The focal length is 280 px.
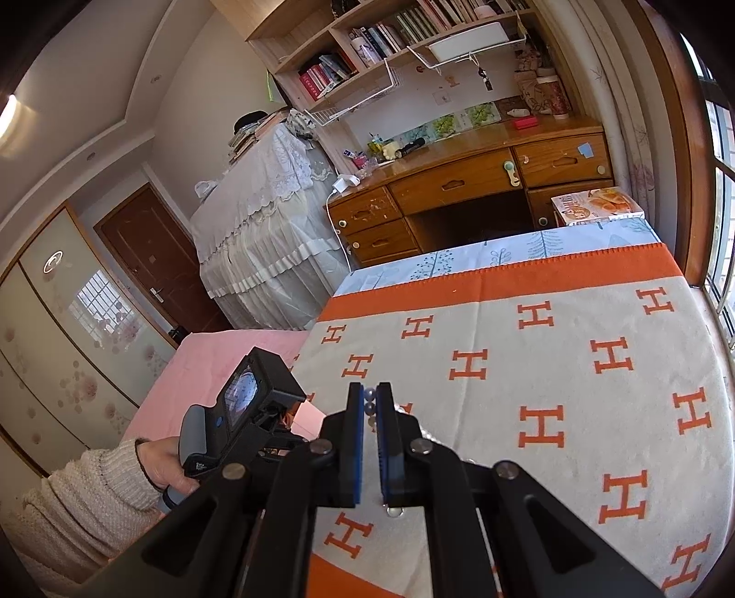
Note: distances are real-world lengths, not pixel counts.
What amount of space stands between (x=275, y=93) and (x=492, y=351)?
143.7cm

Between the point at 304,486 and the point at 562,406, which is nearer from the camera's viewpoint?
the point at 304,486

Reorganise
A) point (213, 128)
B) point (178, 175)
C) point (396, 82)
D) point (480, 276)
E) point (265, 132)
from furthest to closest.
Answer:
point (178, 175) → point (213, 128) → point (265, 132) → point (396, 82) → point (480, 276)

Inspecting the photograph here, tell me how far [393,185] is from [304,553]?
110.2 cm

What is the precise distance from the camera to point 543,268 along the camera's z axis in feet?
1.16

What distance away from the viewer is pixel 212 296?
218.7 cm

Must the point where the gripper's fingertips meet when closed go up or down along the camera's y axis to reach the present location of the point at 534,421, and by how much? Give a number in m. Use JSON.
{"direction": "down", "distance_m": 0.063}

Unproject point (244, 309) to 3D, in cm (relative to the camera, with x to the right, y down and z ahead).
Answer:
(-97.8, -6.4, 206.4)

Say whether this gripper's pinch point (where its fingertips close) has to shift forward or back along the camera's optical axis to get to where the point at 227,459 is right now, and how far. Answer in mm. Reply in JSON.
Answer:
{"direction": "forward", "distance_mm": 56}

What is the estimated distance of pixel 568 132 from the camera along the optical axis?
1.783ft

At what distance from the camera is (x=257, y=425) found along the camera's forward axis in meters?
0.20

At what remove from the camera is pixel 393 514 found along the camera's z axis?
8.96 inches

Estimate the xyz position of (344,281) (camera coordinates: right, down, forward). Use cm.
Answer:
(-5.6, -8.4, 65.8)

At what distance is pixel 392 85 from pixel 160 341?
8.729 ft

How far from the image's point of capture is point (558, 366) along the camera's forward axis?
247mm

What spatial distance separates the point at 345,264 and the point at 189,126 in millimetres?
2012

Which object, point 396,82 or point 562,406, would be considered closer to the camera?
point 562,406

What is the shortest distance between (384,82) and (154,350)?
2737 mm

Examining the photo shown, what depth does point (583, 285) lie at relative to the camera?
0.29 meters

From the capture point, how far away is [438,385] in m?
0.32

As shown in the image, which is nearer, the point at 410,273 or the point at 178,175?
the point at 410,273

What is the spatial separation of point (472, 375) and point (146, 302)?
10.821ft

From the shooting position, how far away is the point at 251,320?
83.21 inches

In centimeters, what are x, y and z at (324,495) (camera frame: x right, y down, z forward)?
(-1.2, 4.9, 6.7)

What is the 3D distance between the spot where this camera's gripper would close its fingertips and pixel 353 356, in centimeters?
31.7

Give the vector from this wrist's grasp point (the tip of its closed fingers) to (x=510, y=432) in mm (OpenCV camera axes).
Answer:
(136, 74, 103)

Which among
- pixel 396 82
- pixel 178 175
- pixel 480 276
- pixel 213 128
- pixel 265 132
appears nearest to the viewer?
pixel 480 276
